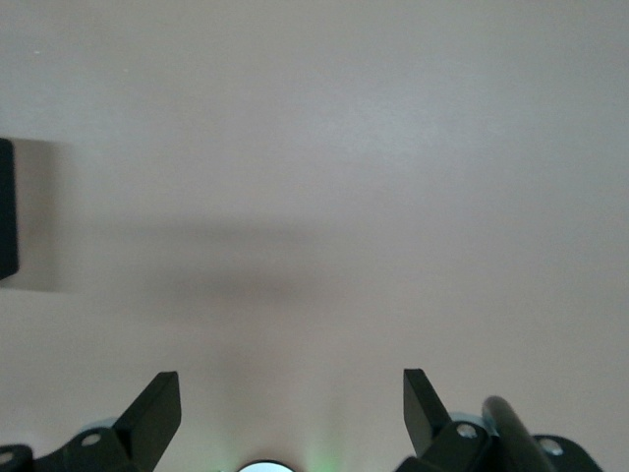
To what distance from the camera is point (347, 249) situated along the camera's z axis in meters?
0.614

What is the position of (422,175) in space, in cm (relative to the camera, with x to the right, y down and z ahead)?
(16.3, -9.6, 59.1)

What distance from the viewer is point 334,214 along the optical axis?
605mm

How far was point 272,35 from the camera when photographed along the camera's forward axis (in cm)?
56.0

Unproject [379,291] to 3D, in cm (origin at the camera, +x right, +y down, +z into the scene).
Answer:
(10.3, 8.9, 62.5)

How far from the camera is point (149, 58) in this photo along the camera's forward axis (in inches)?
22.39

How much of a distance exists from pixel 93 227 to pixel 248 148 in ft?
0.940

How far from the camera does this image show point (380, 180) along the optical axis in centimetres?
59.4

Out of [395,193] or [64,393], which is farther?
[64,393]

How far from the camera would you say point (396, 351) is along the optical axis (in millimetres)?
643

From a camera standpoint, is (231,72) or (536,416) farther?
(536,416)

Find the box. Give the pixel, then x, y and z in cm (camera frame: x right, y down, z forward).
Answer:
(6, 208), at (-48.5, -4.5, 58.8)

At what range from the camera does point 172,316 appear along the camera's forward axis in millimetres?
642

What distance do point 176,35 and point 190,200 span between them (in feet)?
0.804

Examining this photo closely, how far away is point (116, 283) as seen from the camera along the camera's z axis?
0.634m

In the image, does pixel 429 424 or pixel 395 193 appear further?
pixel 395 193

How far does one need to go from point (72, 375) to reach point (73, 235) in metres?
0.252

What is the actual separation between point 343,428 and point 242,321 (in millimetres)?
264
